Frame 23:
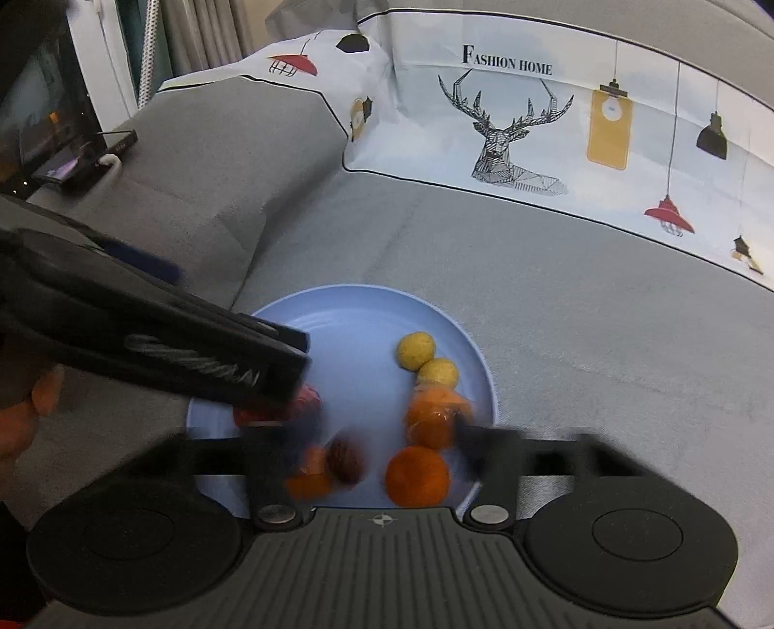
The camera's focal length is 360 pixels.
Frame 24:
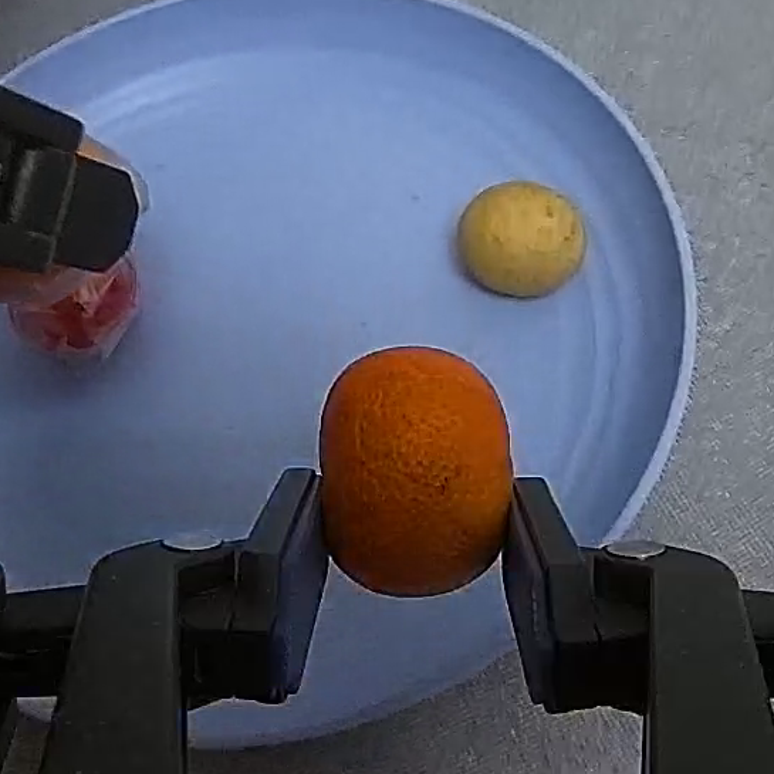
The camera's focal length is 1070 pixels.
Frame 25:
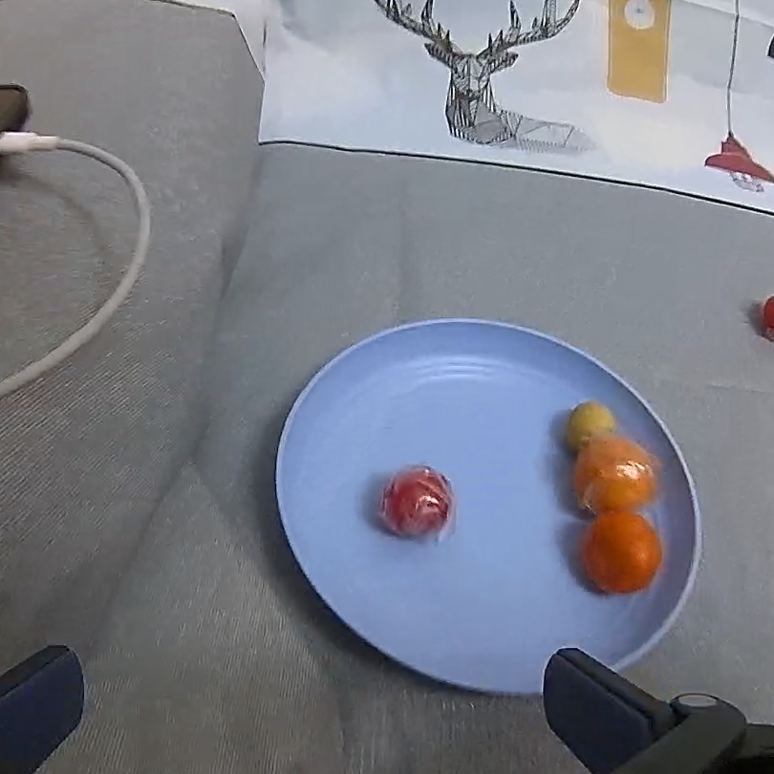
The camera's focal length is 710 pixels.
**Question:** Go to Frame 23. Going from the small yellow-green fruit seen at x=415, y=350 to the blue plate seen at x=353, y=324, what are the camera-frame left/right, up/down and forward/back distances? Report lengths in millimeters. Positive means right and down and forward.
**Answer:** [-44, -18, +33]

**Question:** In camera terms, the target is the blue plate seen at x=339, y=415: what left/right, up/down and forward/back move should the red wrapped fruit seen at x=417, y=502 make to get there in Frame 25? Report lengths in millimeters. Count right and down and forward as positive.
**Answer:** [-32, -40, +41]

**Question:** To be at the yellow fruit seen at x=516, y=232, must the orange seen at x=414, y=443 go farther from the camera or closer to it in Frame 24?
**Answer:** farther

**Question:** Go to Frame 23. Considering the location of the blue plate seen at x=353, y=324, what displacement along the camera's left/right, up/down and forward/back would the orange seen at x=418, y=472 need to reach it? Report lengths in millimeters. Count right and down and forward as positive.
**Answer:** [-41, -79, +95]

